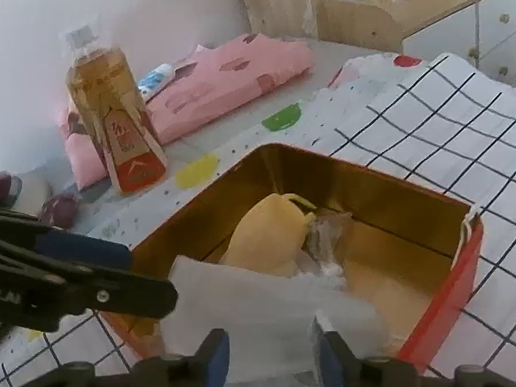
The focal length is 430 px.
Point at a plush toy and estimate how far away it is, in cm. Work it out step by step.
Pixel: (267, 239)
Edge pixels: (239, 222), (303, 243)
Apparent size = sqrt((303 - 239)^2 + (243 - 222)^2) = 67 px
Actual size: about 4.3 cm
Distance = focal length * actual size / apparent size = 430 * 4.3 / 67 = 27.6 cm
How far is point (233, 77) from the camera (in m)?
0.55
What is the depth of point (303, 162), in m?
0.32
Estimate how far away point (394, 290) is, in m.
0.28
